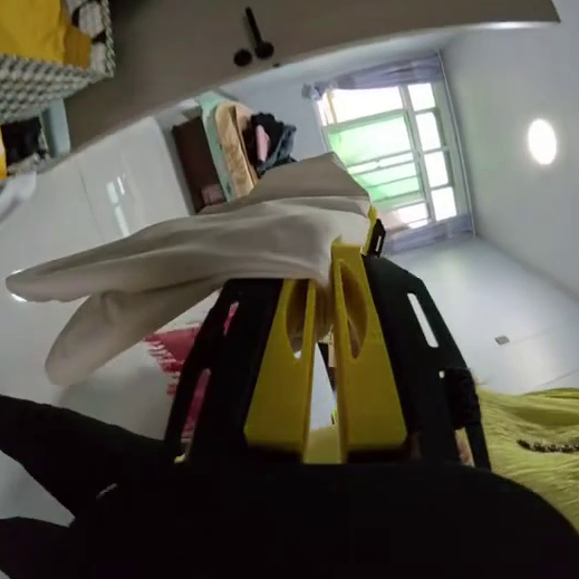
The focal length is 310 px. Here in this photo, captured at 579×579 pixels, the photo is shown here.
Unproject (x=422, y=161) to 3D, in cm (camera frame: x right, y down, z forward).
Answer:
(165.7, -159.4, 348.8)

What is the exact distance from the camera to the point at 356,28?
0.741 meters

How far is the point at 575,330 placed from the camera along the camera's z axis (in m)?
1.862

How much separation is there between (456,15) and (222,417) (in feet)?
3.852

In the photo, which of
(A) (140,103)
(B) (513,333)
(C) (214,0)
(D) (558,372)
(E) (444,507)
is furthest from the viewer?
(B) (513,333)

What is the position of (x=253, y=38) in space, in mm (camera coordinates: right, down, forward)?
(-136, -790, 799)

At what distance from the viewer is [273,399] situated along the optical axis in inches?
2.81

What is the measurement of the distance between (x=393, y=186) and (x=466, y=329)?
6.896 ft

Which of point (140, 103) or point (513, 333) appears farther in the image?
point (513, 333)

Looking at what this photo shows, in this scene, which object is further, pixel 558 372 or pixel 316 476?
pixel 558 372

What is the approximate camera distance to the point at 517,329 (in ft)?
7.270

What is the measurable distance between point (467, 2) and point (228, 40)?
802 millimetres

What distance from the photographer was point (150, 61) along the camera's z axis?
867 mm

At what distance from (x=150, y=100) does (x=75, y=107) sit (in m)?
0.387

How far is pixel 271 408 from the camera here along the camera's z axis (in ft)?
0.229

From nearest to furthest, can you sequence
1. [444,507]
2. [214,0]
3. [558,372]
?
1. [444,507]
2. [214,0]
3. [558,372]

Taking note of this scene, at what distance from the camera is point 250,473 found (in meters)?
0.054

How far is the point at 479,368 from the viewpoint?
2.116m

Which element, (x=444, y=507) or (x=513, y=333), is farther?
(x=513, y=333)

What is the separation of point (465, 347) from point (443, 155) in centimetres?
247.5

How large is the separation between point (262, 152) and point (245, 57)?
1589 mm

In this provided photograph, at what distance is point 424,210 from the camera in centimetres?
374.8

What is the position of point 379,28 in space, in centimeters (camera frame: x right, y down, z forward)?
(26.3, -80.0, 72.6)
